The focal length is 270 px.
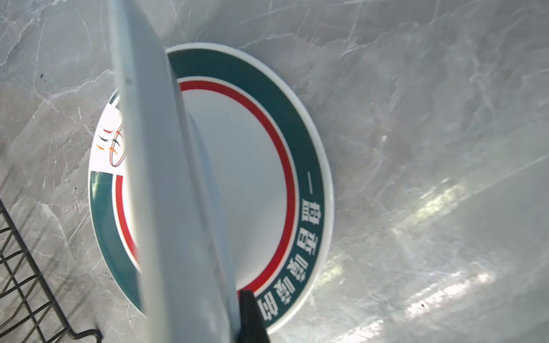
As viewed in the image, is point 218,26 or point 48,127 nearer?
point 218,26

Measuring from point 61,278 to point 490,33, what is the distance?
379mm

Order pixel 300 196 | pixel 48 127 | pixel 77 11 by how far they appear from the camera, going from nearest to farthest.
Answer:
pixel 300 196 → pixel 77 11 → pixel 48 127

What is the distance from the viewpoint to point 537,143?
0.154 metres

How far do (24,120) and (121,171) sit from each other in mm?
169

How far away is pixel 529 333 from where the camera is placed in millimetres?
162

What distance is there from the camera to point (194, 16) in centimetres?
19.0

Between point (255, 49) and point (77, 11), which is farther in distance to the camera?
point (77, 11)

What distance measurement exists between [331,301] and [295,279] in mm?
42

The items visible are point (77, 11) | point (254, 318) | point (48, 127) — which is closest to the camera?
point (254, 318)

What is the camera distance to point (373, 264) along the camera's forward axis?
0.579ft

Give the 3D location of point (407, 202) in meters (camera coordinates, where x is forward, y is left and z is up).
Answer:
(0.169, -0.073, -0.015)

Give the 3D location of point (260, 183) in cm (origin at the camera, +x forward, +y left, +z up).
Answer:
(17.2, 1.0, -0.6)

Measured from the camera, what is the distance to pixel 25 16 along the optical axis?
0.775 ft

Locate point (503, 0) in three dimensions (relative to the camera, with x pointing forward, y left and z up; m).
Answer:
(0.151, -0.113, 0.082)

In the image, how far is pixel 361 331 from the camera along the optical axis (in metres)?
0.182

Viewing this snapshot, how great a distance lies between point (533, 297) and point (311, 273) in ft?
0.354

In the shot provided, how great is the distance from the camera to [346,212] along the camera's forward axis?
0.177 meters

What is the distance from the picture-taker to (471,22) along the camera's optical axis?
15.4 cm

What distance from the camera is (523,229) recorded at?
0.159 metres

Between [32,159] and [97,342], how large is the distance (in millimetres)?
186

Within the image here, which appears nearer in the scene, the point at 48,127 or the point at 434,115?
the point at 434,115

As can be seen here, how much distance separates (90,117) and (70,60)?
0.192ft
